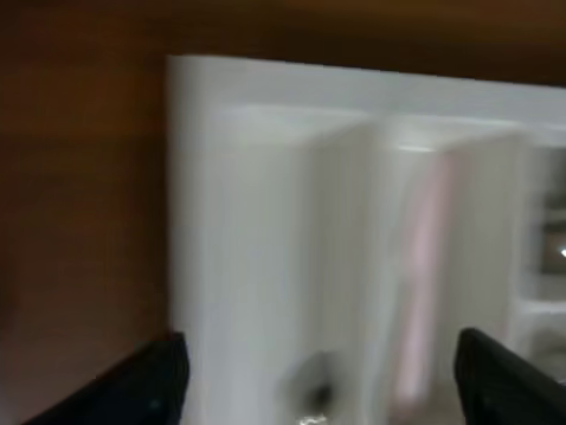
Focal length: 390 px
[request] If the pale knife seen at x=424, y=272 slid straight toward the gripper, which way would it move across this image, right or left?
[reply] Left
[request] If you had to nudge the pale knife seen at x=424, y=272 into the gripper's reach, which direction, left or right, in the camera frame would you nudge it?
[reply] Left
